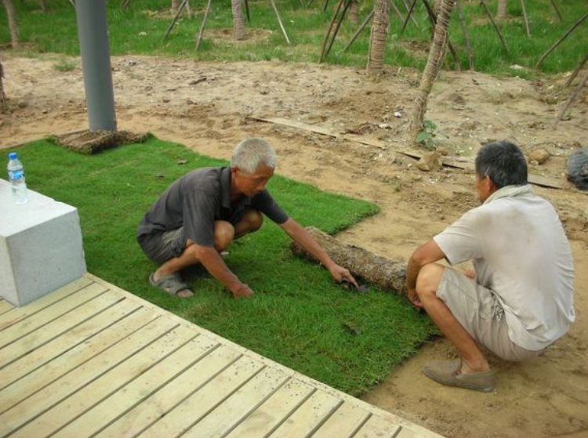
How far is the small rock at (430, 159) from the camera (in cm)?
668.0
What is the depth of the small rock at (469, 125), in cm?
787.5
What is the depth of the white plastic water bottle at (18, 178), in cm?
365.4
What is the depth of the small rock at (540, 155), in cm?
689.8
